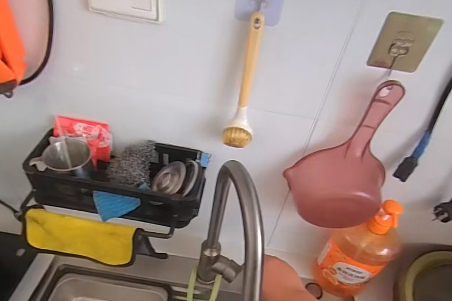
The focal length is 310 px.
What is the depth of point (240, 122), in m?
0.420
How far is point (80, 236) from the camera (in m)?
0.491
